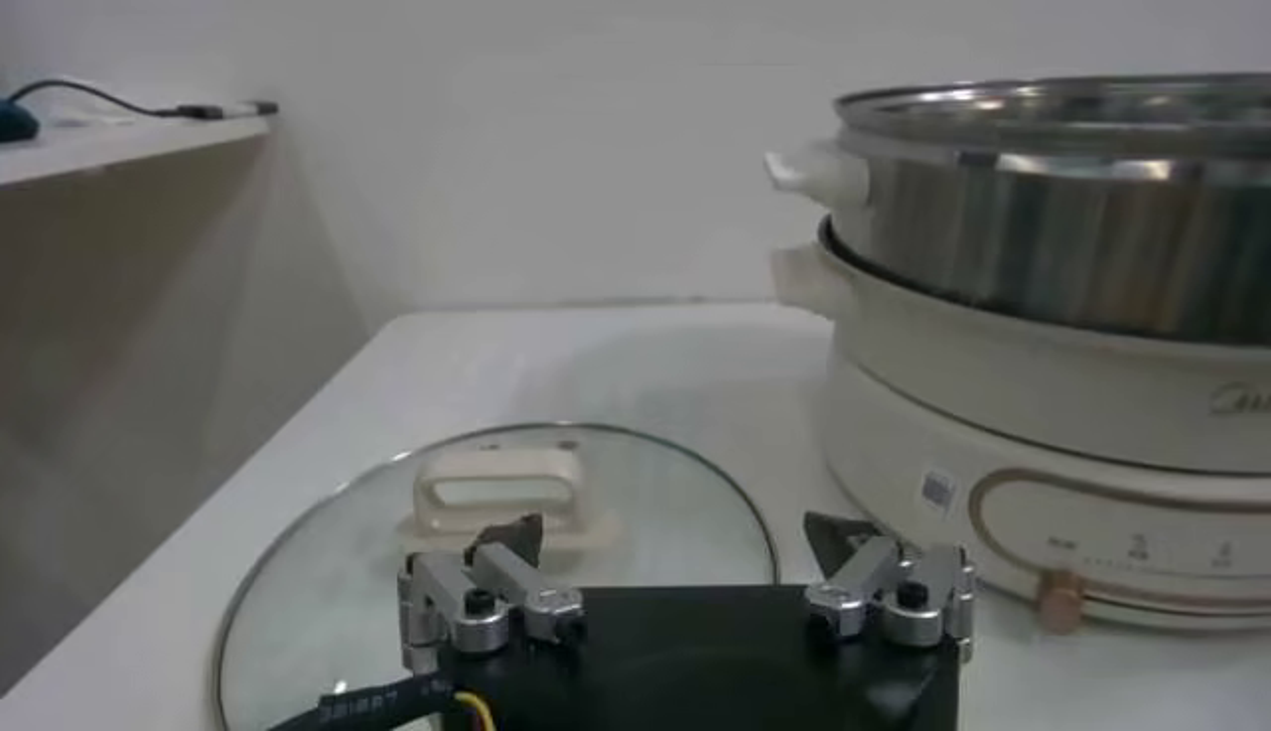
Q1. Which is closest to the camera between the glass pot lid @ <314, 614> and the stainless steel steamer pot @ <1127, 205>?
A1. stainless steel steamer pot

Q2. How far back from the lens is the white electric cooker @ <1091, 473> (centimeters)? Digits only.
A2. 26.9

